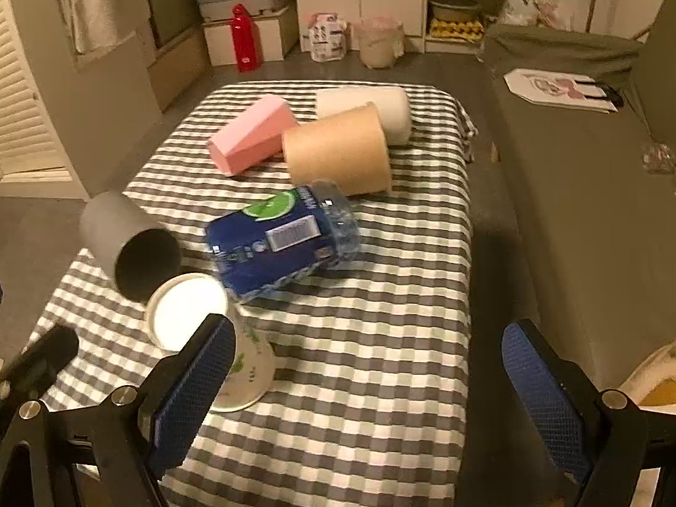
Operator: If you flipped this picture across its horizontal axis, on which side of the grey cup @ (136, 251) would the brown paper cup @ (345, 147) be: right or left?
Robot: right
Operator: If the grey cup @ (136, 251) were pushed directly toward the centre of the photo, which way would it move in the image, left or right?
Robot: right
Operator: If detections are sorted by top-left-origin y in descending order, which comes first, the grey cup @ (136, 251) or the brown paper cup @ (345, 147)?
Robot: the grey cup
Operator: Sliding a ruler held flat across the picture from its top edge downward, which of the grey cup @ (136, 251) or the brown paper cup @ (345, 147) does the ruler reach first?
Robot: the brown paper cup
